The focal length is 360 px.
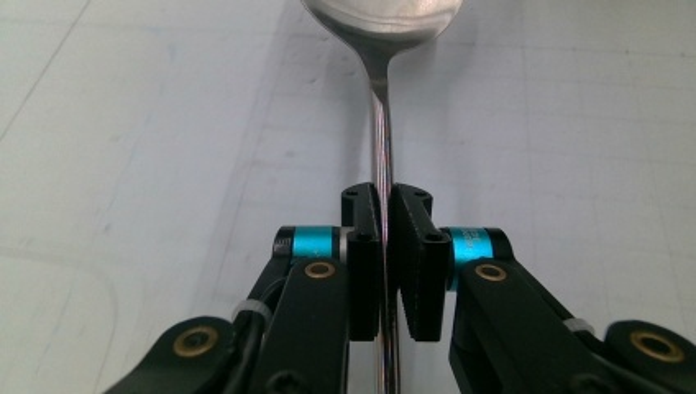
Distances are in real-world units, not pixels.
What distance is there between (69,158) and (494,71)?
0.21 m

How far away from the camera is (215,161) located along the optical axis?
16.3 centimetres

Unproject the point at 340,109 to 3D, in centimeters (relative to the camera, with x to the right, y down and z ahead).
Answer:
(-0.4, -4.2, 17.0)

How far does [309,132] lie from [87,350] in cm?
12.3

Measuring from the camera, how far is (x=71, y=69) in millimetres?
194

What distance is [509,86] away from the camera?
16.9cm

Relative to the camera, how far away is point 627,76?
0.545ft

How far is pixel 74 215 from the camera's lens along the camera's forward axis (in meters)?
0.16

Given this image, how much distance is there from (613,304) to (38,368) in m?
0.21

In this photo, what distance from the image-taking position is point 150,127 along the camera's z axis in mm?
174

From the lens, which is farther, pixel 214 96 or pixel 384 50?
pixel 214 96

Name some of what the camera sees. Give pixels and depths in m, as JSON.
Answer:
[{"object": "handle", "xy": [383, 148], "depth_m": 0.119}, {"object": "bowl", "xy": [381, 20], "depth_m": 0.144}]

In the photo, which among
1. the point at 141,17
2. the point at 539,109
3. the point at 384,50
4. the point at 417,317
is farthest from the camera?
the point at 141,17

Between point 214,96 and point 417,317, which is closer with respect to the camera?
point 417,317

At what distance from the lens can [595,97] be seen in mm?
163

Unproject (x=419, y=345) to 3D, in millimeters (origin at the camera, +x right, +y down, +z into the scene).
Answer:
(24, 50, 120)

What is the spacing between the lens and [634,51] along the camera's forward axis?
0.564 feet

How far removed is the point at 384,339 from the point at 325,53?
0.488 feet
